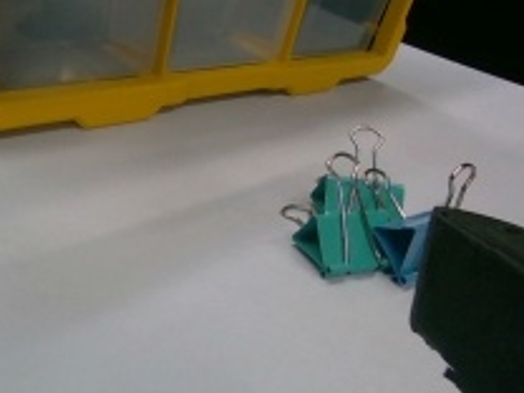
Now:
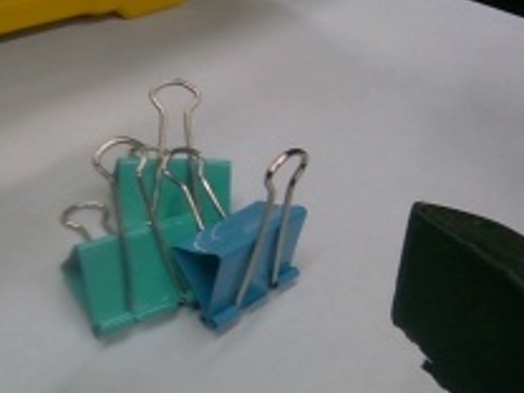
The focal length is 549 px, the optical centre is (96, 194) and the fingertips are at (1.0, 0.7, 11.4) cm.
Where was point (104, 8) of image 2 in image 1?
[278, 86]
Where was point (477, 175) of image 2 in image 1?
out of view
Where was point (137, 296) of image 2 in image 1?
[351, 254]
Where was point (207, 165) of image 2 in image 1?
[390, 184]
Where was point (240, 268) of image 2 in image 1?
[425, 243]
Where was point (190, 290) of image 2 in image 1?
[385, 259]
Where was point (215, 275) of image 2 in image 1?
[409, 243]
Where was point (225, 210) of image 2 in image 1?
[403, 214]
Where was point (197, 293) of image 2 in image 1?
[391, 261]
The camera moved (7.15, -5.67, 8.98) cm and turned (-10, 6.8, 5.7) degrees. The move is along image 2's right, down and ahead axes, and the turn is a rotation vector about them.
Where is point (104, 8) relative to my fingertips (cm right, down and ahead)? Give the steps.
Same point in image 1: (278, 86)
Lens distortion: small
Without the rotation = (278, 86) rotated by (10, -6.8, -5.7) degrees = (199, -28)
Shift in x = 199 - 104 = 95 px
Pixels from centre = 199 - 96 = 103 px
Depth = (focal length * move right - pixels from centre * move ahead) / shift = (549 * 7.15 - 103 * 8.98) / 95 = (3925.35 - 924.94) / 95 = 3000.41 / 95 = 31.6 cm
Right of the camera = (x - centre x) * depth / focal length = (104 - 96) * 31.6 / 549 = 0.5 cm
Down from the camera = (y - centre y) * depth / focal length = (8 - 194) * 31.6 / 549 = -10.7 cm
From the fingertips = (right, down, depth) - fingertips = (0.5, -10.7, 31.6) - (1.0, 0.7, 11.4) = (-0.5, -11.4, 20.2) cm
Between the fingers? no
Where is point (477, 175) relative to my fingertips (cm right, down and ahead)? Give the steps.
Same point in image 1: out of view, so can't triangulate
Depth by eye: about 25.0 cm
Right of the camera: about 17.6 cm
Down from the camera: about -0.9 cm
From the fingertips = (right, down, depth) - fingertips = (17.6, -0.9, 25.0) - (1.0, 0.7, 11.4) = (16.6, -1.6, 13.6) cm
Between the fingers? no
